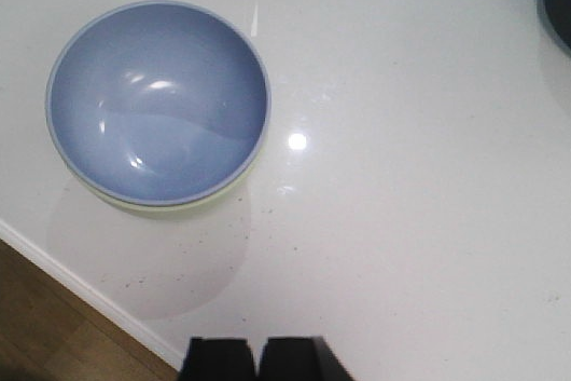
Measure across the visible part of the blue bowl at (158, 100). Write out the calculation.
Actual size ≈ 13.2 cm
Edge pixels: (46, 104), (268, 104)
Apparent size = 268 - 46 = 222 px
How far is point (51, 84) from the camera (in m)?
0.318
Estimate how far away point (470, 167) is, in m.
0.396
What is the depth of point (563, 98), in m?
0.424
